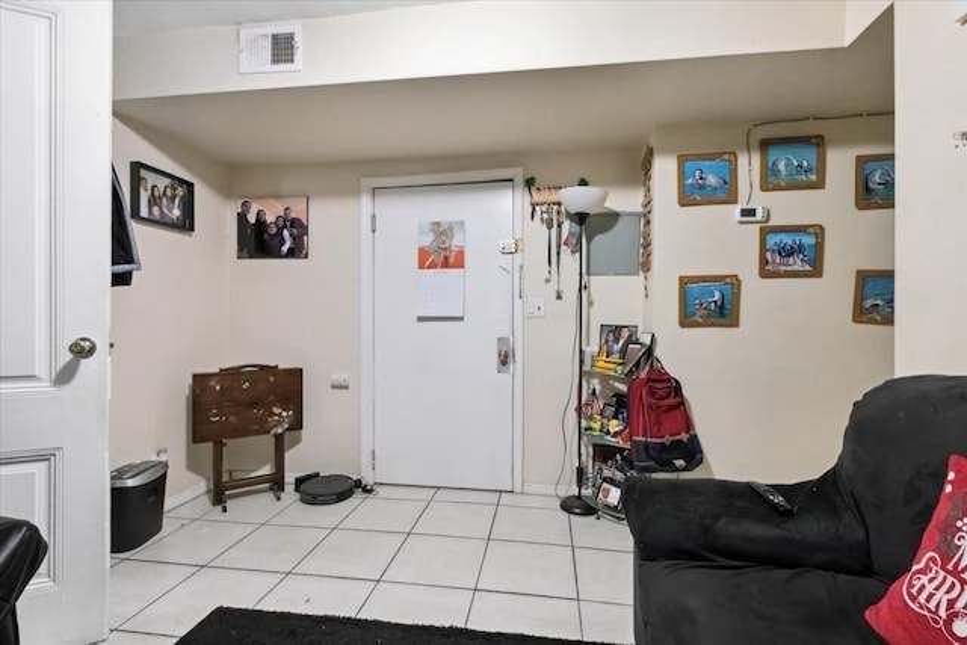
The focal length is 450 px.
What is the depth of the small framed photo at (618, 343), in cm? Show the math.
Opposite edges: (599, 337), (637, 337)
Actual span ≈ 22.4 cm
Span in pixels = 637 - 599 = 38 px
Distance = focal length × actual span / span in pixels = 450 × 22.4 / 38 = 265.3 cm
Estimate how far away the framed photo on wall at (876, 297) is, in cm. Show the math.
Opposite edges: (873, 269), (873, 325)
Actual span ≈ 26.8 cm
Span in pixels = 325 - 269 = 56 px
Distance = focal length × actual span / span in pixels = 450 × 26.8 / 56 = 215.4 cm
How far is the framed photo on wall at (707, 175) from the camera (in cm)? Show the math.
Opposite edges: (677, 179), (737, 179)
Actual span ≈ 30.9 cm
Span in pixels = 737 - 677 = 60 px
Distance = focal length × actual span / span in pixels = 450 × 30.9 / 60 = 231.8 cm
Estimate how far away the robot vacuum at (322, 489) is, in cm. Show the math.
Opposite edges: (296, 489), (356, 489)
Actual span ≈ 36.2 cm
Span in pixels = 356 - 296 = 60 px
Distance = focal length × actual span / span in pixels = 450 × 36.2 / 60 = 271.5 cm
